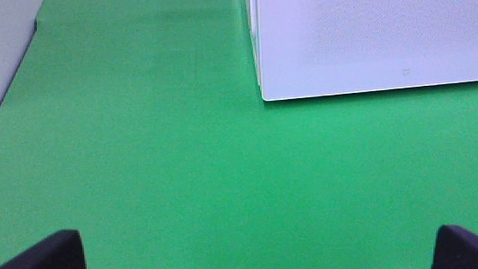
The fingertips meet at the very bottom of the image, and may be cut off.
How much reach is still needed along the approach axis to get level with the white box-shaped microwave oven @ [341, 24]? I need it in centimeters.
38.6 cm.

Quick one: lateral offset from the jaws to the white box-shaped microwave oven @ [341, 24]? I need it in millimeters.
Right: 94 mm.

